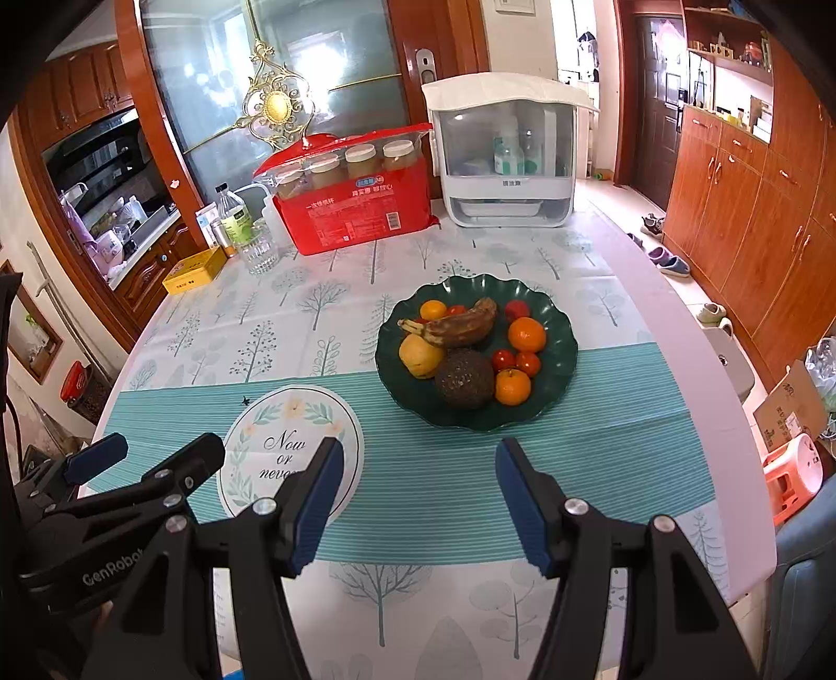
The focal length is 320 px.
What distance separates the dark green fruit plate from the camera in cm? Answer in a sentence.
The distance from the camera to the dark green fruit plate is 34.4 cm.
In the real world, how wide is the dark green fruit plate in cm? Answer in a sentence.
To fit around the dark green fruit plate, the fingers should spread 23.8 cm.
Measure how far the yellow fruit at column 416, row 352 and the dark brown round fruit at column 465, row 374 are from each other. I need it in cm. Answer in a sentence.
The segment joining the yellow fruit at column 416, row 352 and the dark brown round fruit at column 465, row 374 has a length of 6.2 cm.
